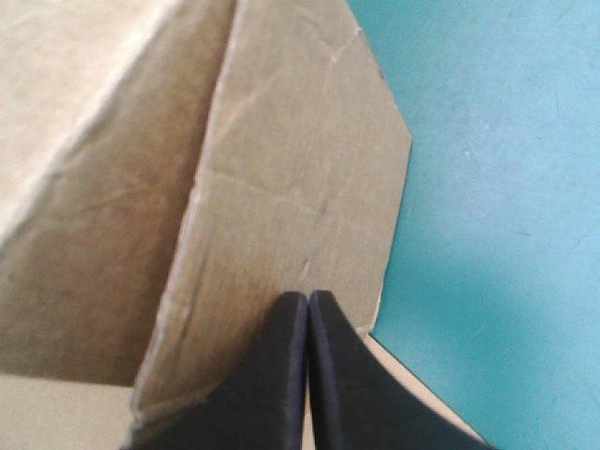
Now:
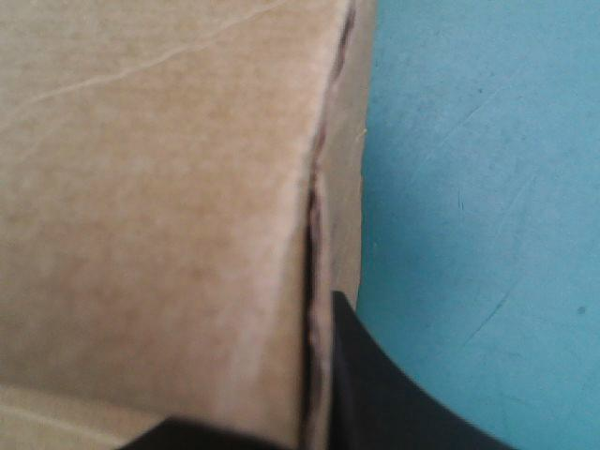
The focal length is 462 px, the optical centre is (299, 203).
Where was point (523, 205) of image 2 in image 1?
out of view
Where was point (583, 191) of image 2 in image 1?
out of view
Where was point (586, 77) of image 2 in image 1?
out of view
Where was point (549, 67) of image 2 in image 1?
out of view
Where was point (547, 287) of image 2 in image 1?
out of view
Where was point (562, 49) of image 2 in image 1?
out of view
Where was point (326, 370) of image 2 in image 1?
on the gripper
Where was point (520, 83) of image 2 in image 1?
out of view
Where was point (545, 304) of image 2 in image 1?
out of view
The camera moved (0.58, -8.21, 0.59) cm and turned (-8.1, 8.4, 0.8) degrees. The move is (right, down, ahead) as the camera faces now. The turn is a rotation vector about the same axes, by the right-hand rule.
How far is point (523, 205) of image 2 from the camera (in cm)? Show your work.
Same point in image 1: out of view, so can't triangulate
Depth ≈ 22.9 cm
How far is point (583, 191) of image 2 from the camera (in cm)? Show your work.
Same point in image 1: out of view, so can't triangulate
Depth ≈ 22.4 cm
